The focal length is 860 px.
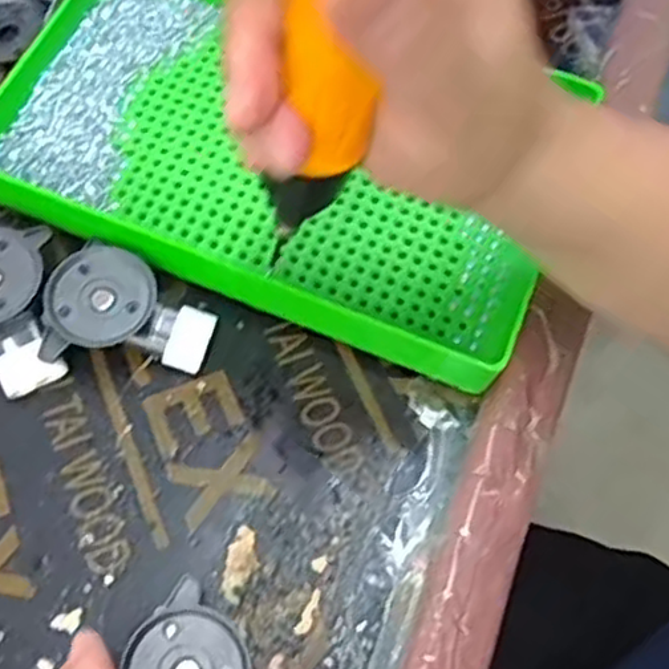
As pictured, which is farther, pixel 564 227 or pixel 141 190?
pixel 141 190

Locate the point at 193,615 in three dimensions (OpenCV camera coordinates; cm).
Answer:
(-5.0, 9.8, 29.9)

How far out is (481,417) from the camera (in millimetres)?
352

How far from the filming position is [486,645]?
12.47 inches

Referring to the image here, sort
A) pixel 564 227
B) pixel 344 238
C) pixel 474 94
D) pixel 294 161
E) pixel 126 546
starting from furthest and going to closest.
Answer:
pixel 344 238 > pixel 126 546 > pixel 564 227 > pixel 294 161 > pixel 474 94

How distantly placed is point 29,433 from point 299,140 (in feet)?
0.60

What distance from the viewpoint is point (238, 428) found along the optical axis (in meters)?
0.35

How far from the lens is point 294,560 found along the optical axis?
0.33 m

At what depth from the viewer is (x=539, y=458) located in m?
0.35

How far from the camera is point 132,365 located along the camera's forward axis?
0.36 metres

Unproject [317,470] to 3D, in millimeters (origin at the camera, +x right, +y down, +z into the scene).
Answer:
(-7, 55, 348)

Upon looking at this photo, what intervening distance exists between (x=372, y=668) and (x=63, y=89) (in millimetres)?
285

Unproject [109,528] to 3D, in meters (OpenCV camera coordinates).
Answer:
(-0.088, 0.076, 0.334)

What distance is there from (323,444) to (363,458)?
0.057 ft

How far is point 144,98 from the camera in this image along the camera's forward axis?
1.324 feet

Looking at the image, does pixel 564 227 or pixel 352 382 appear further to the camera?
pixel 352 382

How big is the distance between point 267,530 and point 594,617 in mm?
218

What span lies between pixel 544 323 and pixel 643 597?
0.670ft

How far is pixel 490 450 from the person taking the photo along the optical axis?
1.133ft

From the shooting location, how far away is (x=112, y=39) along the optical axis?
407mm

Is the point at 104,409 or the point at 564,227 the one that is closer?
the point at 564,227

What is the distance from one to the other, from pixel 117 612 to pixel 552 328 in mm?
211

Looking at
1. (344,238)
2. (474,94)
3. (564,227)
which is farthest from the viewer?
(344,238)
